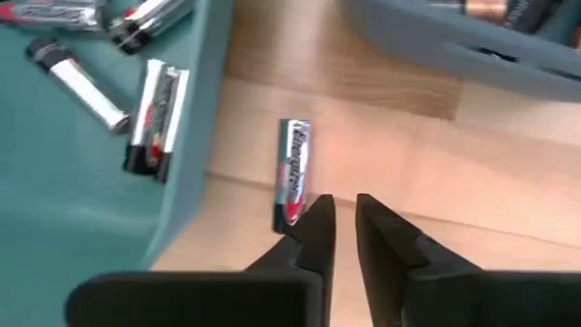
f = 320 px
> Which direction of camera yaw, left or right, would bring the silvery battery at (31, 12) closer to the middle of the image?
left
> After a quarter turn to the left, which edge would the teal plastic bin at (93, 220) be closer to, the bottom or top?
bottom
> Of the right or left border of the picture, which does the silvery battery at (31, 12) sit nearer to?
left
